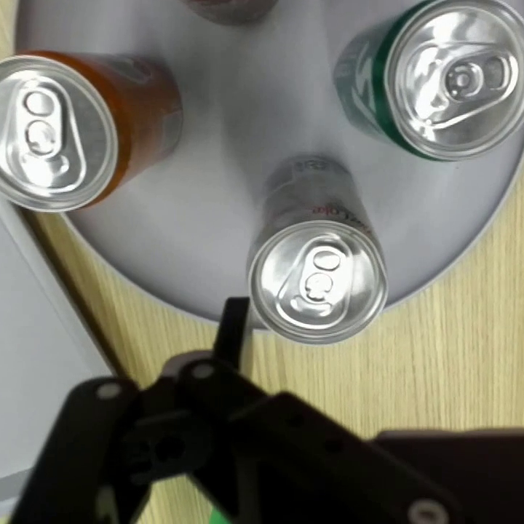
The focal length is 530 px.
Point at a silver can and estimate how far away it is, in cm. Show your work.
Location: (317, 274)
Edges: (249, 266), (374, 235)
Apparent size = sqrt((374 - 249)^2 + (266 - 235)^2) = 129 px
Actual size: about 4.9 cm
Distance = focal length * actual size / apparent size = 530 * 4.9 / 129 = 20.1 cm
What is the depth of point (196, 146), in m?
0.289
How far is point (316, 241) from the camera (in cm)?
20.0
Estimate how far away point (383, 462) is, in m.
0.078
